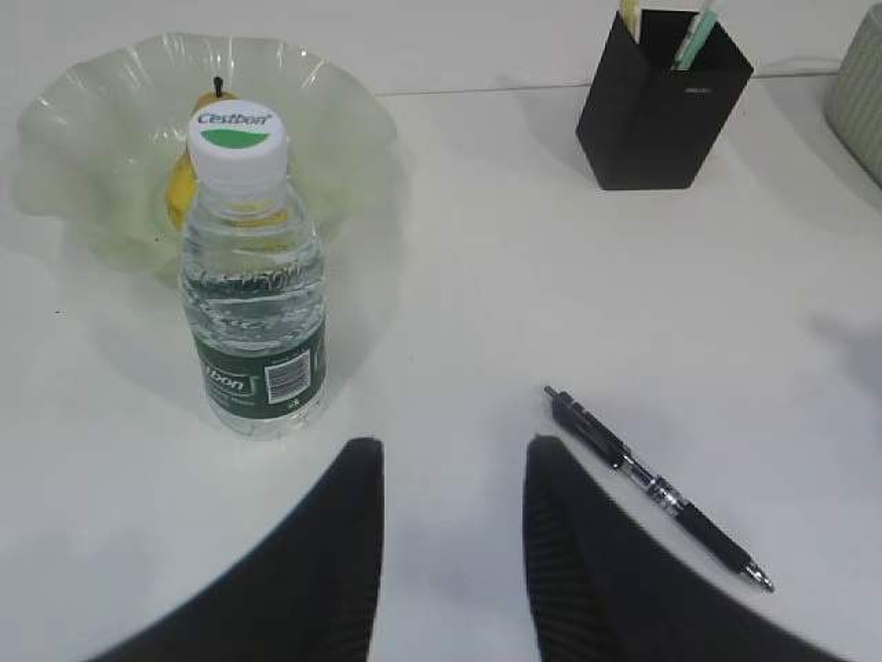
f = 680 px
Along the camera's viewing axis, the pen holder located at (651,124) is 461 mm out.
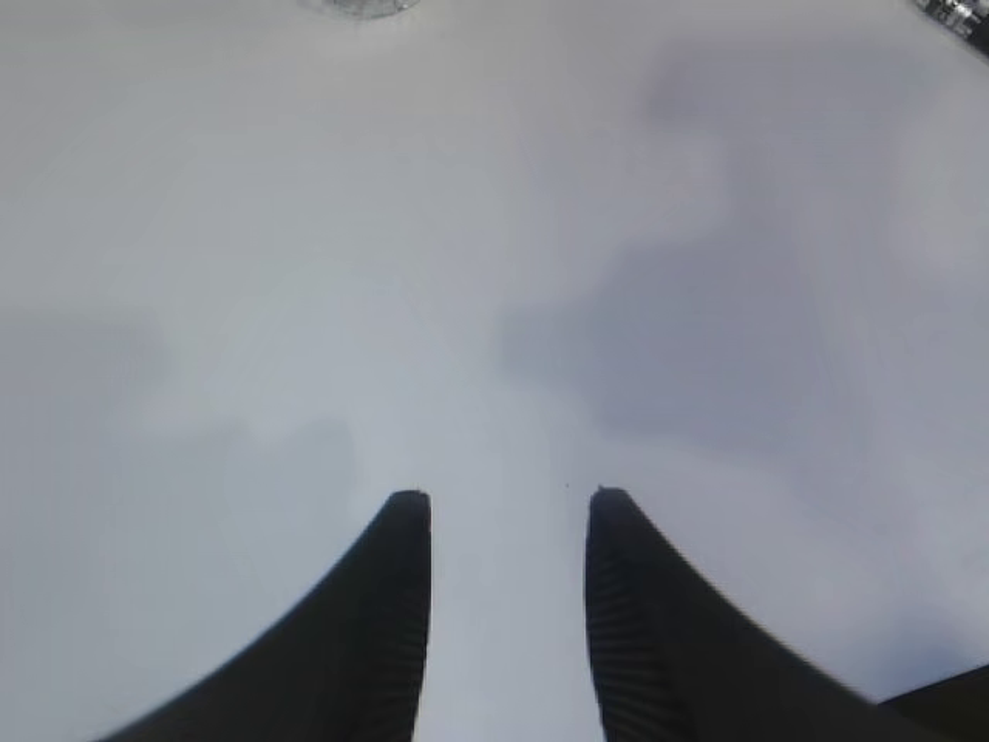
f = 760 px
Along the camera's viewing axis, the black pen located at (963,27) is 269 mm out.
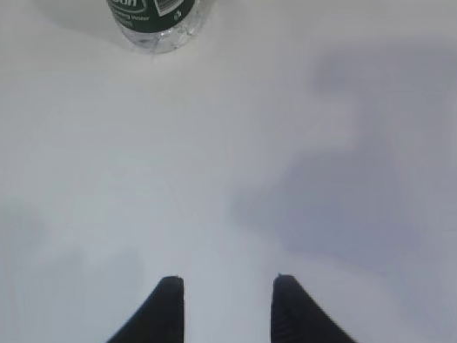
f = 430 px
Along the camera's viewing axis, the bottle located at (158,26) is 273 mm out.
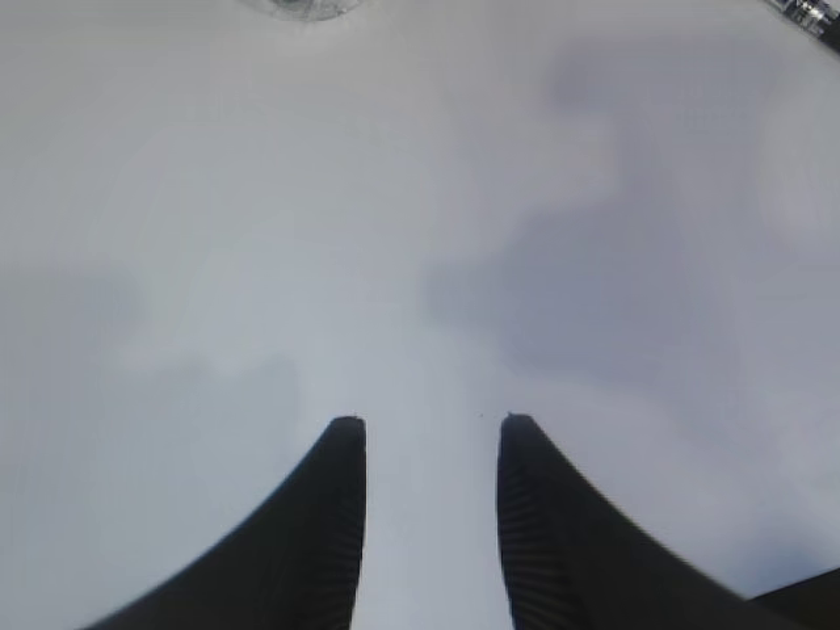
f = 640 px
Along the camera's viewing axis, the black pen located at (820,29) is 270 mm out.
